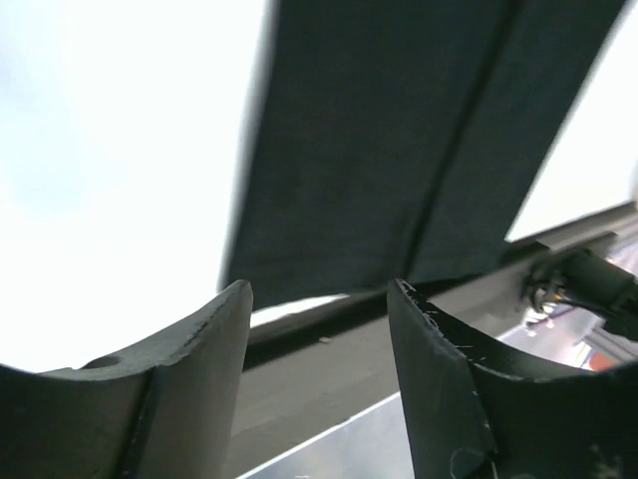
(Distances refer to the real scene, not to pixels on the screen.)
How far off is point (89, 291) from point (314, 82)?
14.1cm

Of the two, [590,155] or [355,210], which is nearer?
[355,210]

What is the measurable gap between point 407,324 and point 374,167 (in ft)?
0.411

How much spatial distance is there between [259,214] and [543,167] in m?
0.266

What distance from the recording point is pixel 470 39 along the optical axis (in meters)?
0.212

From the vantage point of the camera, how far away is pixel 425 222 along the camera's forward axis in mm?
274

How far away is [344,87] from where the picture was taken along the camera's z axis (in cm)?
18.8

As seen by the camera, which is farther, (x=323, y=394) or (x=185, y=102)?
(x=323, y=394)

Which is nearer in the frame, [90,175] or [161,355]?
[161,355]

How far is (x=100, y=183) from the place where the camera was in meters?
0.158

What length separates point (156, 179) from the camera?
169 millimetres

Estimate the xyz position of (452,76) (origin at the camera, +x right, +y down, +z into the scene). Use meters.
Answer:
(0.074, -0.091, 0.218)

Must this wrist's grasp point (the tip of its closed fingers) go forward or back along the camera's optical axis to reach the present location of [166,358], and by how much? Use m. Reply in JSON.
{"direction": "back", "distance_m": 0.073}

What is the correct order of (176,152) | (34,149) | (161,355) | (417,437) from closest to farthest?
(161,355)
(417,437)
(34,149)
(176,152)

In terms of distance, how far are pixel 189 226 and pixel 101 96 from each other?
0.067 m

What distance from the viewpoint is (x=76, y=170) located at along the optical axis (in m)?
0.151

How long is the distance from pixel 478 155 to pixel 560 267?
27.5 centimetres

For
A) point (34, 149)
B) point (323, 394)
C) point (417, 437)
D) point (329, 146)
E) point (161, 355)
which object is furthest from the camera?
point (323, 394)

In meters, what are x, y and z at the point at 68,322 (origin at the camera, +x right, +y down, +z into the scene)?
(-0.117, 0.039, 0.179)

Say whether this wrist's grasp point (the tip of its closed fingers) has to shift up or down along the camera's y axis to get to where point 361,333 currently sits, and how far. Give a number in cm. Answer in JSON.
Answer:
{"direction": "down", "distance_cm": 5.9}

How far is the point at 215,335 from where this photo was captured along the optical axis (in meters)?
0.101

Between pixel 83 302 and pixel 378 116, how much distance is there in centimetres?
17.2

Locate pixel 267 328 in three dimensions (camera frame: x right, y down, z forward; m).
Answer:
(-0.034, 0.059, 0.253)

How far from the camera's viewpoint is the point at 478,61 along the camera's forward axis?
0.734ft

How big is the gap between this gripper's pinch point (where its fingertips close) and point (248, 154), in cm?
7.5

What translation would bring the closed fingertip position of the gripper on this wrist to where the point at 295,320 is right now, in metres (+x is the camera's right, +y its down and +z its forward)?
(-0.015, 0.038, 0.114)

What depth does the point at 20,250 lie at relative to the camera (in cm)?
15.4
